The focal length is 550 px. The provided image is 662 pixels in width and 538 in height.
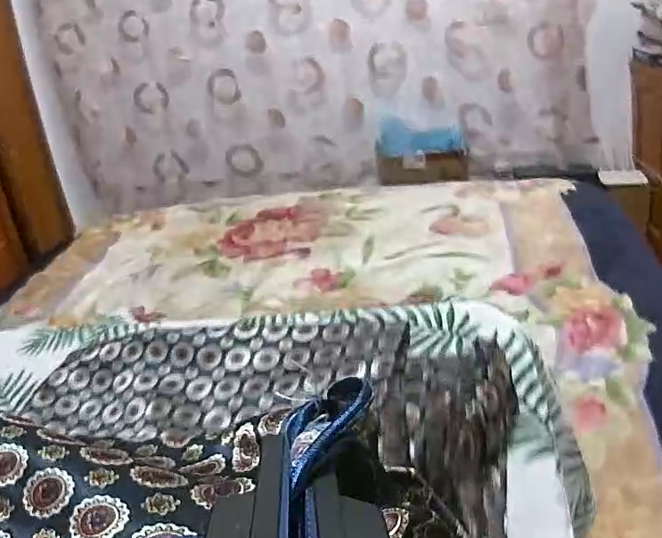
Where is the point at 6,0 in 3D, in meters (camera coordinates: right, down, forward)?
(-1.354, -1.189, 1.849)

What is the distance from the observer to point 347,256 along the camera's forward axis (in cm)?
117.3

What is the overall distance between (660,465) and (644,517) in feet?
0.271

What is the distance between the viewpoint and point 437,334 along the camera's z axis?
1.213 feet

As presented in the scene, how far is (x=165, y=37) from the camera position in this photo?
199.0cm

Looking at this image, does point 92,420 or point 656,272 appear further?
point 656,272

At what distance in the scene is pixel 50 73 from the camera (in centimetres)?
208.2

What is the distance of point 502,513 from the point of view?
21.9cm

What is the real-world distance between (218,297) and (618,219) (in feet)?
2.968

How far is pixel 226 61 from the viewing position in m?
2.019

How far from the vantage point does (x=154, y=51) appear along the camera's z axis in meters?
2.021

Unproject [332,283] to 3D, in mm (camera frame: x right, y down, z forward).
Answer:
(3, 28, 1057)

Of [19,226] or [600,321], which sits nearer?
[600,321]

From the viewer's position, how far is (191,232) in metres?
1.429

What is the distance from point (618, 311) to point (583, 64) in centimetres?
141.7

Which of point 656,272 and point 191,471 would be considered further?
point 656,272

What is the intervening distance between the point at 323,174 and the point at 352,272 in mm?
1152

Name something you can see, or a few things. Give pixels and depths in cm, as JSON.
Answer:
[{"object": "garment", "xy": [20, 475], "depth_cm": 14.4}, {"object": "bed", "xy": [350, 243], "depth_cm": 122.3}]
